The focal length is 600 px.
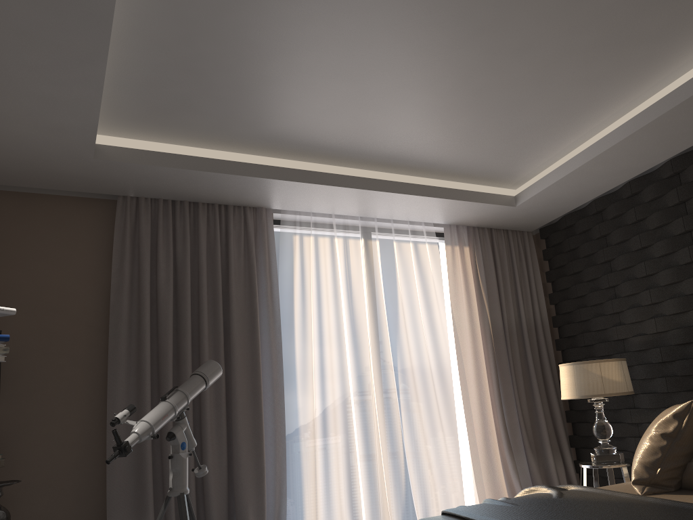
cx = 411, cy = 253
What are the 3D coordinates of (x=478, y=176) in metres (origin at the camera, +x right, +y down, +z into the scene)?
(0.50, -0.59, 4.49)

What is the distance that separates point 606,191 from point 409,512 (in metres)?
2.76

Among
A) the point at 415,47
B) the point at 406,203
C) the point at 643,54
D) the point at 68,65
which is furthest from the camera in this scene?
the point at 406,203

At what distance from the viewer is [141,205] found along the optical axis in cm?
380

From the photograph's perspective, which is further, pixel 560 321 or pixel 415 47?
pixel 560 321

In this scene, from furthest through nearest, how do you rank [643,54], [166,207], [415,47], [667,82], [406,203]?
1. [406,203]
2. [166,207]
3. [667,82]
4. [643,54]
5. [415,47]

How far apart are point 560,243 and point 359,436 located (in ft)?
7.67

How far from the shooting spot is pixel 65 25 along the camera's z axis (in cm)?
214

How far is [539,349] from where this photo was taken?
5177 mm

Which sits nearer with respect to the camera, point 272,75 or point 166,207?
point 272,75

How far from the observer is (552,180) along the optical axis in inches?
167

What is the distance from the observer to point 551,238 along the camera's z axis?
5193 mm

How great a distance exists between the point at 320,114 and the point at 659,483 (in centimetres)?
249

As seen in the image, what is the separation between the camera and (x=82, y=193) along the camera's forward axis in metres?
3.74

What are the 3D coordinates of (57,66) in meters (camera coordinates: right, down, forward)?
(-1.41, -0.75, 2.38)

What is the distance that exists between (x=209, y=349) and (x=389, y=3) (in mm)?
2417

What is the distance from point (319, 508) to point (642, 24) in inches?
137

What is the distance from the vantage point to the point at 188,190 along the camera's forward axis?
378 centimetres

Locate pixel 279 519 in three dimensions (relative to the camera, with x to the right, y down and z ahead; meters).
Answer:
(-0.82, 1.65, 3.70)

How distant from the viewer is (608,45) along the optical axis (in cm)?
290

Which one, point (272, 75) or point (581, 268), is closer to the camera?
point (272, 75)

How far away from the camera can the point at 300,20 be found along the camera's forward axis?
2513 mm

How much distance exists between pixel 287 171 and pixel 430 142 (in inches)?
36.6
